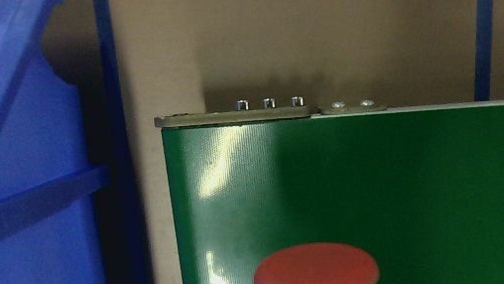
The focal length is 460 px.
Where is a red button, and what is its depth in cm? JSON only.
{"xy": [311, 278], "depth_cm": 13.9}
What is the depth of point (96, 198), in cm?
31.6
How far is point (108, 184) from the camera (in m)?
0.304
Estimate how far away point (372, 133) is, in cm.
23.6
